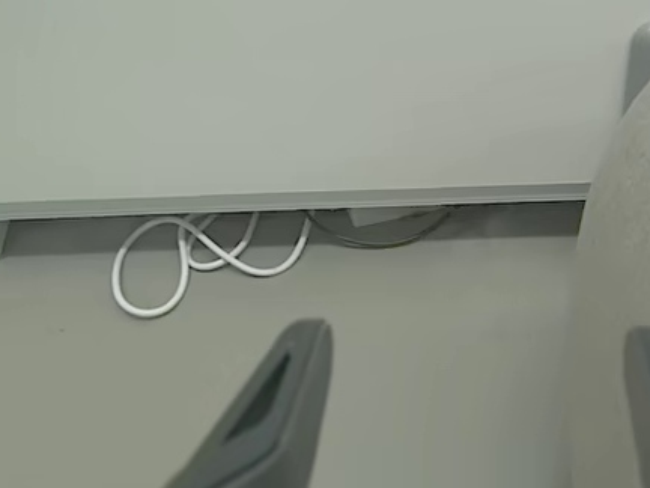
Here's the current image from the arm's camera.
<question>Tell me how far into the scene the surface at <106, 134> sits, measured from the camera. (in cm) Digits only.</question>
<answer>73.0</answer>
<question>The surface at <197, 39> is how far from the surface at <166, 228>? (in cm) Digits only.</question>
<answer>26.2</answer>
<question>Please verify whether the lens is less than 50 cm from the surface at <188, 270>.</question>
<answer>nope</answer>
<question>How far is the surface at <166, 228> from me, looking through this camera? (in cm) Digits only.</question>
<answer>86.3</answer>
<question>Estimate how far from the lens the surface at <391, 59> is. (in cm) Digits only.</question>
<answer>64.4</answer>
